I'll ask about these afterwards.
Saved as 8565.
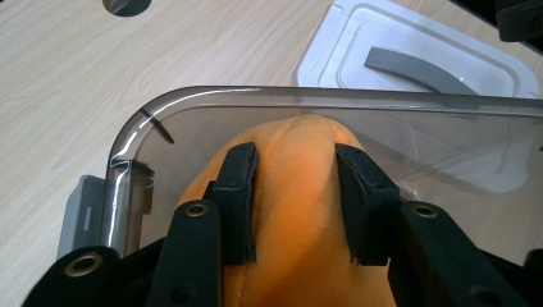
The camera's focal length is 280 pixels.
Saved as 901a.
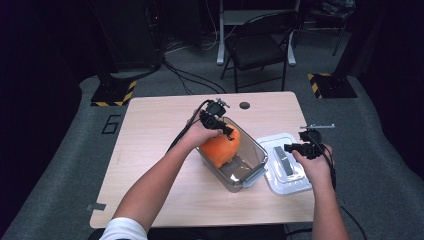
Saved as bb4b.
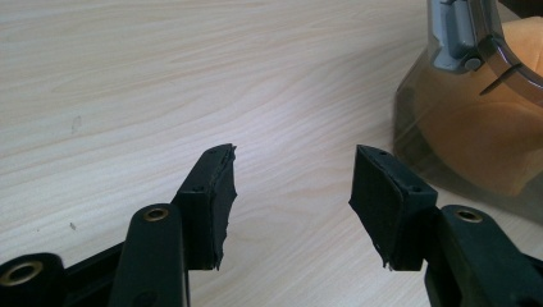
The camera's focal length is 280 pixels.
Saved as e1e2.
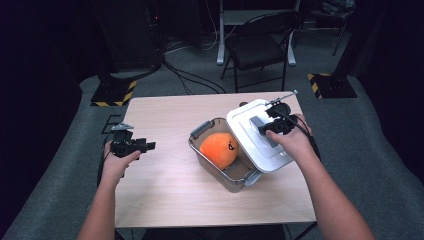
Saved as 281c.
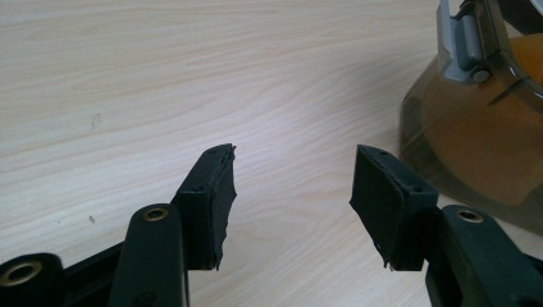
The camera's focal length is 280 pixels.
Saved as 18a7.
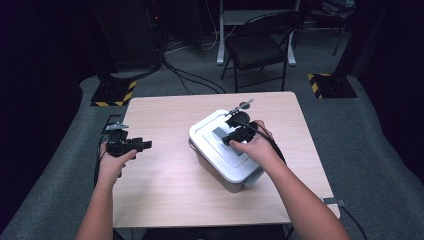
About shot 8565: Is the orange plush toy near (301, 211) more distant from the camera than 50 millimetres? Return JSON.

{"estimate": true}

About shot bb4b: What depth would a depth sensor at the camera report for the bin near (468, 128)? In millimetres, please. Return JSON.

{"estimate_mm": 207}

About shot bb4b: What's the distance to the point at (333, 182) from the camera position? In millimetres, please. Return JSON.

{"estimate_mm": 241}

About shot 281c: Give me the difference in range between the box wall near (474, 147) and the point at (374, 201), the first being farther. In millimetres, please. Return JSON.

{"estimate_mm": 130}

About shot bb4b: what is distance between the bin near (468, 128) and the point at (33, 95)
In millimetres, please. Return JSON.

{"estimate_mm": 338}

